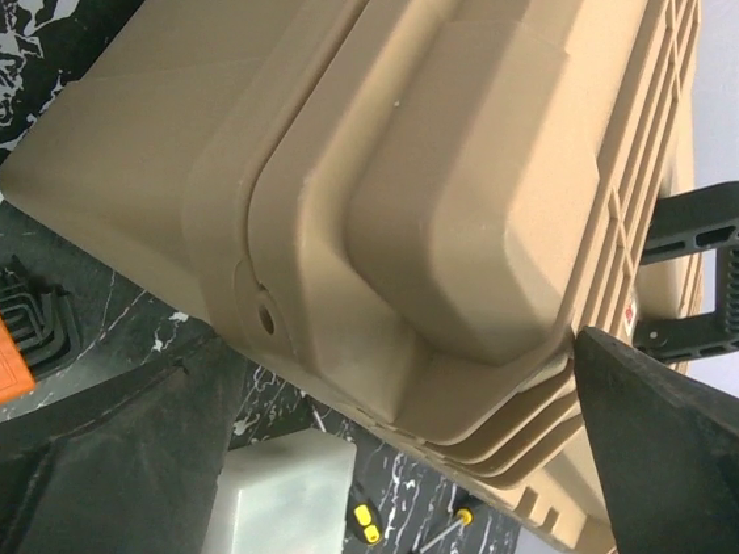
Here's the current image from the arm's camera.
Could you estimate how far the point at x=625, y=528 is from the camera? It's 0.105 m away.
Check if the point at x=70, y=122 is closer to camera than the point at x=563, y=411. no
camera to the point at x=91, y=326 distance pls Depth: 0.273 m.
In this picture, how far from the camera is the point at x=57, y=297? 0.252 m.
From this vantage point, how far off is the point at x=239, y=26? Maybe 0.176 m.
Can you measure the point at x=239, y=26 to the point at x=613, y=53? Just about 0.114 m.
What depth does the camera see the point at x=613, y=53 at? Estimated at 0.161 m.
